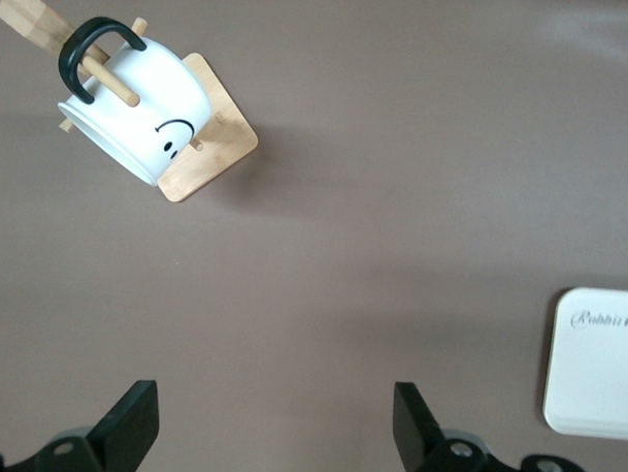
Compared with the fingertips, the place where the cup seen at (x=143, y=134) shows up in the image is higher.
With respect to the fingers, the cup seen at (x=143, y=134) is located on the left.
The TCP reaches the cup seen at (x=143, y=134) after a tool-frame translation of 11.1 cm to the left, 14.0 cm up and 15.5 cm forward.
